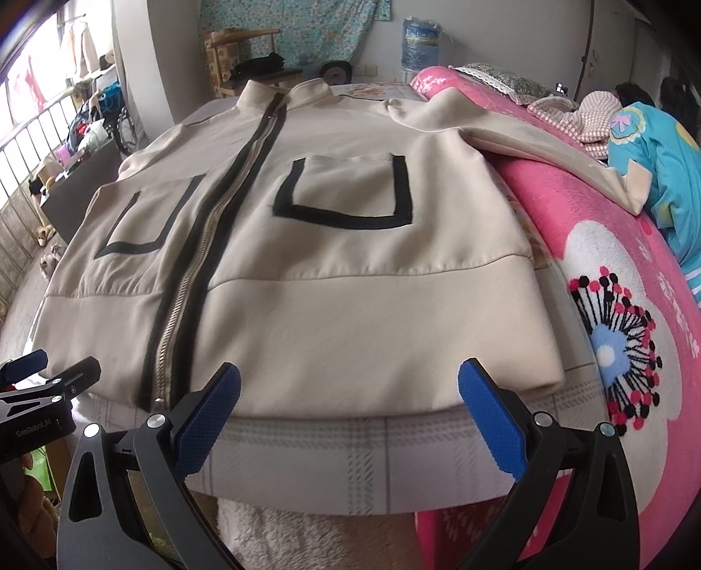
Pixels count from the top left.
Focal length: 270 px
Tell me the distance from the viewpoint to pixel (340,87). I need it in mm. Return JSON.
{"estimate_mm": 534}
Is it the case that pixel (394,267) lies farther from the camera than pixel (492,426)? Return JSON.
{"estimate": true}
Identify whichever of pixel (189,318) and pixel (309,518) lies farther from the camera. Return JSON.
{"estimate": "pixel (189,318)"}
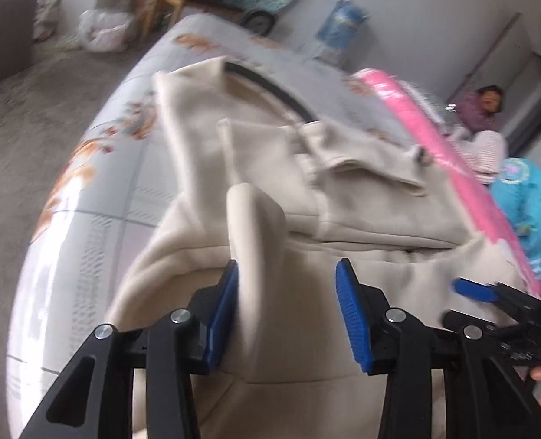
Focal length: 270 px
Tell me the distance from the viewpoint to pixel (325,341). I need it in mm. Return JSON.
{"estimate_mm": 134}
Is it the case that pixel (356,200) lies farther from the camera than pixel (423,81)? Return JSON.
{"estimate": false}
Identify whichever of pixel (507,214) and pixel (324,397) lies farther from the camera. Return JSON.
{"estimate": "pixel (507,214)"}
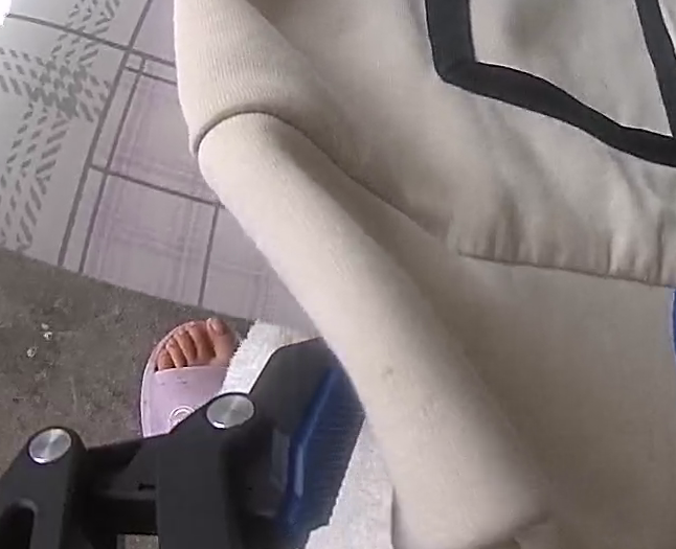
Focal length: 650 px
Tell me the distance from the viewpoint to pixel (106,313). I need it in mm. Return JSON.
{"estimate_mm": 611}
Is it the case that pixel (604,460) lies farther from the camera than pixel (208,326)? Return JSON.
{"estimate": false}
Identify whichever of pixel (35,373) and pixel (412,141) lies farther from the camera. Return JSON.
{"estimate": "pixel (35,373)"}
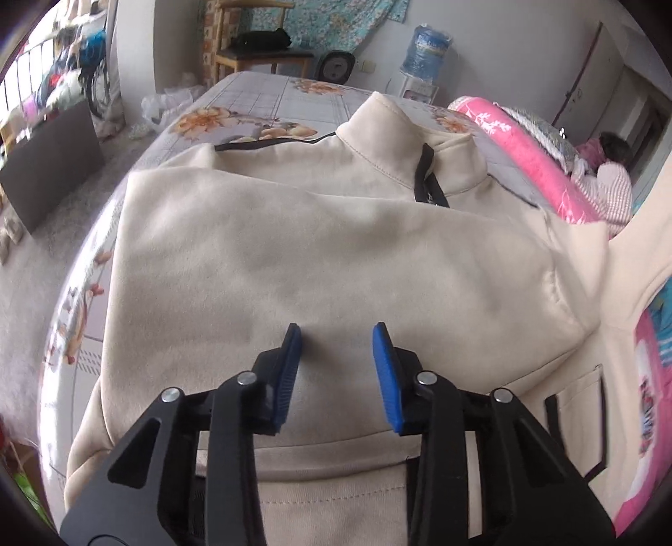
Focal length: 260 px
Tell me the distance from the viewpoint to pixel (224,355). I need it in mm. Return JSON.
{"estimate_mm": 103}
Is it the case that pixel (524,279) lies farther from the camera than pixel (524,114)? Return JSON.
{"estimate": false}
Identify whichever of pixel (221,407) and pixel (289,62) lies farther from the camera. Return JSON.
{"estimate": "pixel (289,62)"}
